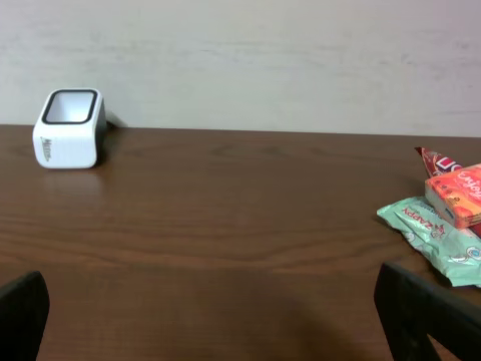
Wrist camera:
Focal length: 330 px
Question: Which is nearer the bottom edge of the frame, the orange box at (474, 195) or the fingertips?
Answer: The fingertips.

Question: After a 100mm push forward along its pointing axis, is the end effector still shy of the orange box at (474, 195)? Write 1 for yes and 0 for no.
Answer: 1

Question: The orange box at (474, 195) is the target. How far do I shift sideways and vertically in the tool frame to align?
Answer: 265mm to the right, then 76mm down.

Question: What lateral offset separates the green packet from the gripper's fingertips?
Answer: 239mm to the right.

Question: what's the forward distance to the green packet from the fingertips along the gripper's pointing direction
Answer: 188mm.

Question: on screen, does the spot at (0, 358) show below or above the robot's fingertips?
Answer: Below.

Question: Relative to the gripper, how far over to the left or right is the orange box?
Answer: 265mm to the right.

